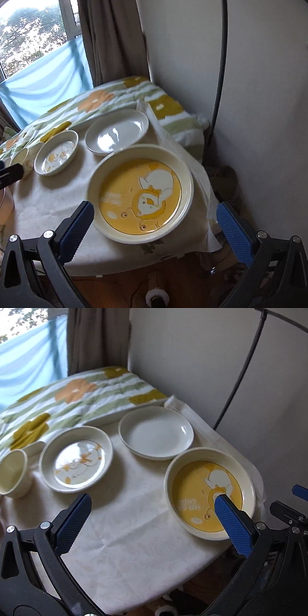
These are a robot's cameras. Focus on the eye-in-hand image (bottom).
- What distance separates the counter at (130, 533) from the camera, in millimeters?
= 226
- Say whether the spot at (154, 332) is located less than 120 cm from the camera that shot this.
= yes
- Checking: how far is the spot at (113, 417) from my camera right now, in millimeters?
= 354
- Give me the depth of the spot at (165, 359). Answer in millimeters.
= 796
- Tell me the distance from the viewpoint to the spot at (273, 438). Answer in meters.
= 0.522
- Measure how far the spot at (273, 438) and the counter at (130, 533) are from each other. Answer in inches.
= 28.3
